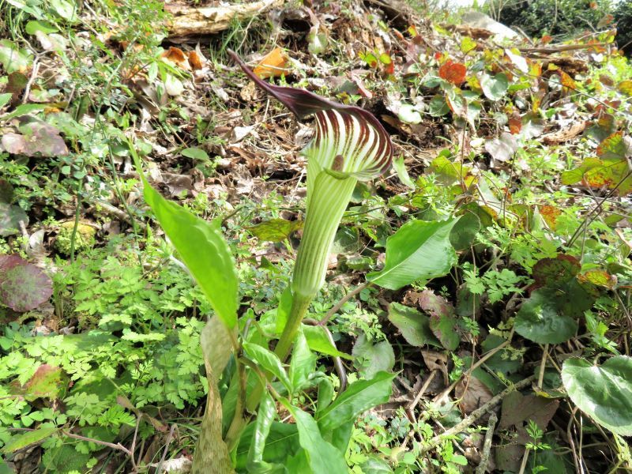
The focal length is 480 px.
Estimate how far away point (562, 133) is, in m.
0.872
